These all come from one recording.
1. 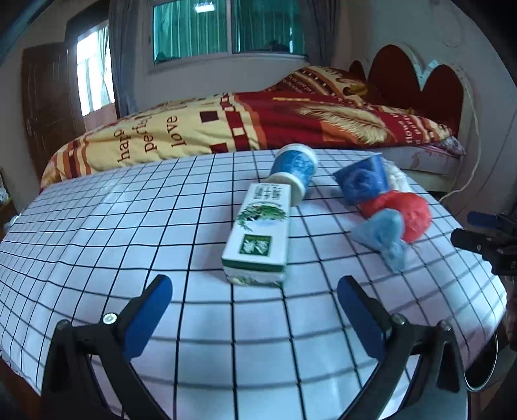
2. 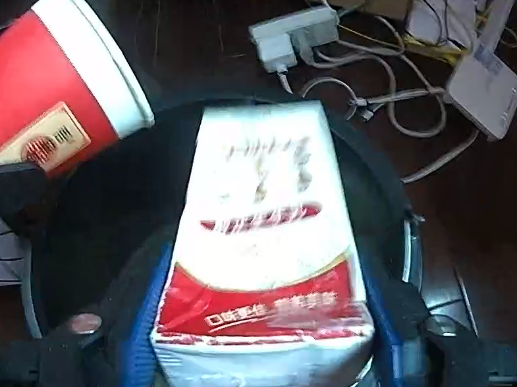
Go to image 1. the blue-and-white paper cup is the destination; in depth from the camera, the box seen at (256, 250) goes farther
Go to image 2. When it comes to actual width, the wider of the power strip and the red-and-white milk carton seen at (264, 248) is the power strip.
